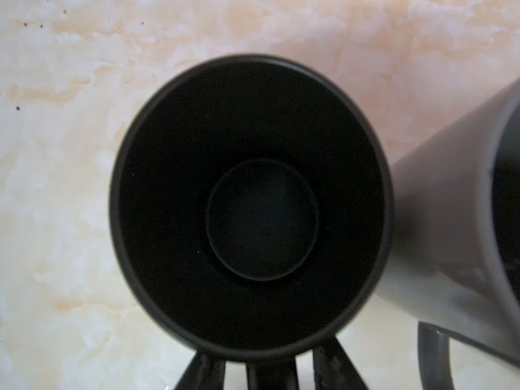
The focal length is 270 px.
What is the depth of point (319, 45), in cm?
19.1
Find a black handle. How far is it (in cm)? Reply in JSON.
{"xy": [272, 380], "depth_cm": 8.3}
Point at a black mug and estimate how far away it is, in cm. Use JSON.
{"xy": [250, 199], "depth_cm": 16.4}
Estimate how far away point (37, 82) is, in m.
0.191
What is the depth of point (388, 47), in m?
0.189
